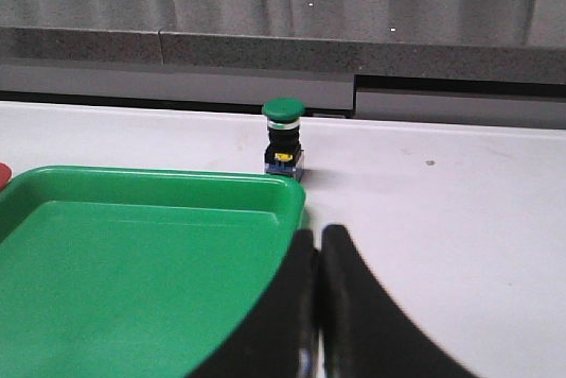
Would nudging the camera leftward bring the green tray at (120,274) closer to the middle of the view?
Yes.
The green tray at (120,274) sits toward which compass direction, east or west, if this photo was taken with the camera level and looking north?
West.
